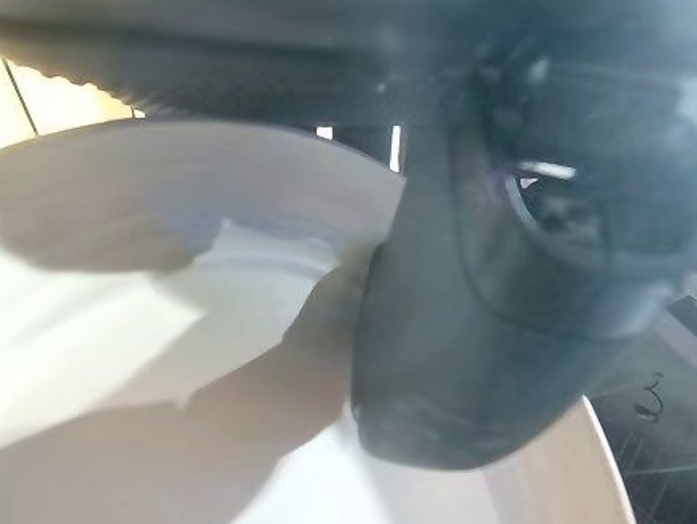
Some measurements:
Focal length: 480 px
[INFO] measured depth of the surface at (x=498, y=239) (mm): 50
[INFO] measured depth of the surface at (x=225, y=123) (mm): 67
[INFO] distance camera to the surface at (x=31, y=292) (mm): 65
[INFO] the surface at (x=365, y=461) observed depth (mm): 82
